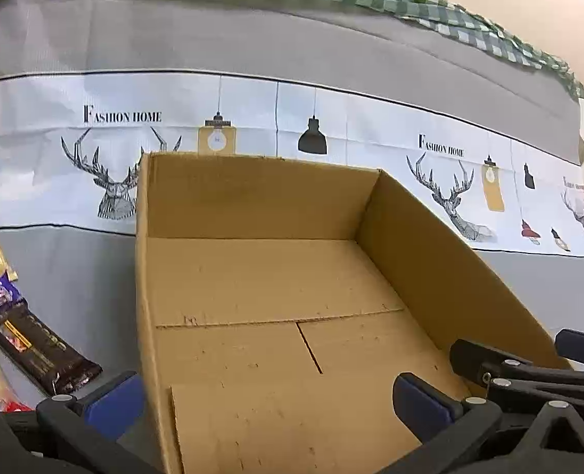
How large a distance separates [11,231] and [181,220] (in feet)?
0.761

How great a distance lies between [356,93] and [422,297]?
427 mm

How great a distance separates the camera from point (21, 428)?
7.0cm

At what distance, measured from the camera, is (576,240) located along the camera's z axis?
742 mm

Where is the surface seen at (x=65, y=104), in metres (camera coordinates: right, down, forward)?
(-0.371, -0.235, 0.535)

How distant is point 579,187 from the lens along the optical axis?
2.577 feet

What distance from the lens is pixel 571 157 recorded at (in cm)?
77.0

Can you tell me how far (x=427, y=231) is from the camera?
1.167ft

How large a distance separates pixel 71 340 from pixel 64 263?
11.8 centimetres

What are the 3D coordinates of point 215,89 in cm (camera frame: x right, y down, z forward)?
(-12.2, -24.7, 59.7)

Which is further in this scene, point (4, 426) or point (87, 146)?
point (87, 146)

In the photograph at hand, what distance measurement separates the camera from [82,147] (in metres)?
0.561

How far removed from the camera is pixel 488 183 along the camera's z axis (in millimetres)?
710

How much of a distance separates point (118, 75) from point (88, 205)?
0.243 m

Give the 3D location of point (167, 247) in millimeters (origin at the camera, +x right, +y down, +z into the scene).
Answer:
(-134, 9, 398)

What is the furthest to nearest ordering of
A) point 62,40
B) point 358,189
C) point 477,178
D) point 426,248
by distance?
point 477,178 → point 62,40 → point 358,189 → point 426,248

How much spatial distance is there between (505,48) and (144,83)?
73.0cm

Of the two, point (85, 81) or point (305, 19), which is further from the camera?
point (305, 19)

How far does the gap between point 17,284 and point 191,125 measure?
0.381m

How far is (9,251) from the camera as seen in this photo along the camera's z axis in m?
0.360

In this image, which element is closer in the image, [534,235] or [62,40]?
[62,40]

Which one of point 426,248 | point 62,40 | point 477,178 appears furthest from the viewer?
point 477,178

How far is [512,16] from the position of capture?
735 millimetres
